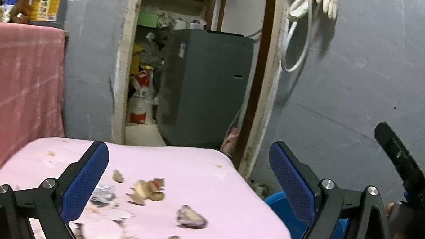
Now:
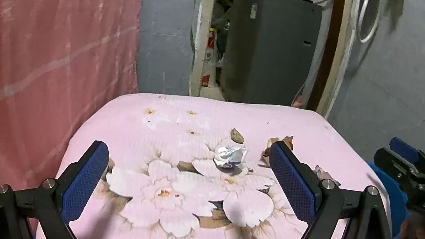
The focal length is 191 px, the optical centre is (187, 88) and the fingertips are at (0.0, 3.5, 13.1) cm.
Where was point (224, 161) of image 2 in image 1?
[97, 196]
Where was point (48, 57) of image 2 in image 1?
out of view
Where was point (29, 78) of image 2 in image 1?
out of view
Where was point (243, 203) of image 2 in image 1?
[98, 228]
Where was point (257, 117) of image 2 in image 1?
[145, 159]
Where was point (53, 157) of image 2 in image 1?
out of view
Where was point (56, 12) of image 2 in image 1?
out of view
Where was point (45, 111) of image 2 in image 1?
out of view
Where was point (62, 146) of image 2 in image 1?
out of view
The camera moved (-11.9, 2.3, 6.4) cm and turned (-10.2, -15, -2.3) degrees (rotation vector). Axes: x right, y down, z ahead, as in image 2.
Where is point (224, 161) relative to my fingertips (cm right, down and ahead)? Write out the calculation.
In image 1: (97, 196)
Lens distortion: too large to triangulate
Depth by eye ~ 21.3 cm
Right of the camera ~ 4.5 cm
Down from the camera ~ 8.7 cm
Offset = (right, down, depth) - fingertips = (4.5, 8.7, 21.3) - (0.0, 3.5, 13.1) = (4.5, 5.2, 8.2) cm
Between the fingers? no
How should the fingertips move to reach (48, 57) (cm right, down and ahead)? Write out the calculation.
In image 1: out of view, so can't triangulate
Depth by eye ~ 16.3 cm
Right of the camera ~ -14.9 cm
Down from the camera ~ -3.4 cm
Offset = (right, down, depth) - fingertips = (-14.9, -3.4, 16.3) - (0.0, 3.5, 13.1) = (-14.9, -6.9, 3.2) cm
Between the fingers? no
